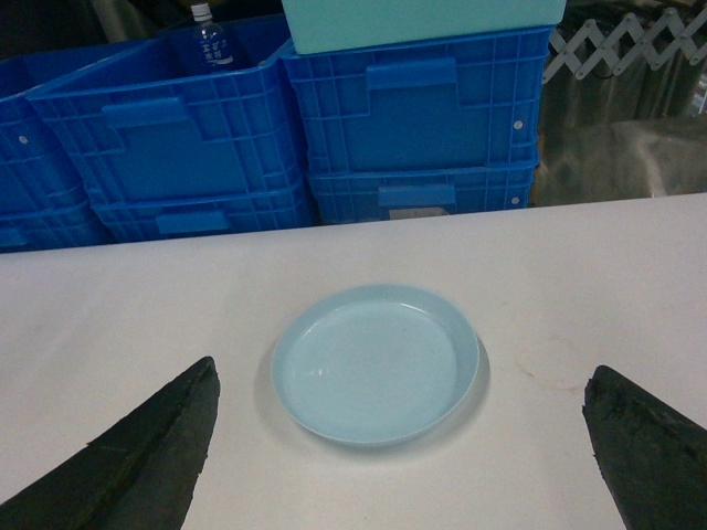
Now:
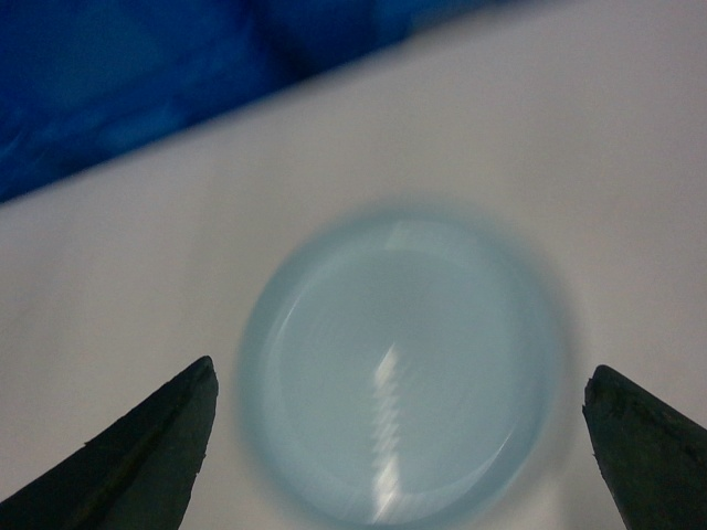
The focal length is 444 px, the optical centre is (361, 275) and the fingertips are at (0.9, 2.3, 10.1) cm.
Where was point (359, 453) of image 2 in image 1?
[351, 412]
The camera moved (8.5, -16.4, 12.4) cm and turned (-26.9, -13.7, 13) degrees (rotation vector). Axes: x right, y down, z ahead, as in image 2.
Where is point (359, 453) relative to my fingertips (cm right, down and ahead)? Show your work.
In image 1: (351, 412)
Lens distortion: small
Corrected for the turn = (351, 412) rotated by (26.9, 13.7, -13) degrees = (466, 187)
Disparity in y = 187 - 453 = -266 px
Pixels from centre = 187 - 275 = -88 px
Depth = (focal length * move down - pixels from centre * move ahead) / disparity = (444 * (-16.4) - (-88) * 12.4) / (-266) = (-7281.6 - (-1091.2)) / (-266) = -6190.4 / (-266) = 23.3 cm
Right of the camera = (x - centre x) * depth / focal length = (359 - 361) * 23.3 / 444 = -0.1 cm
Down from the camera = (y - centre y) * depth / focal length = (453 - 275) * 23.3 / 444 = 9.3 cm
Offset = (right, down, depth) - fingertips = (-0.1, 9.3, 23.3) - (0.9, 2.3, 10.1) = (-1.0, 7.0, 13.2) cm
Between the fingers? no
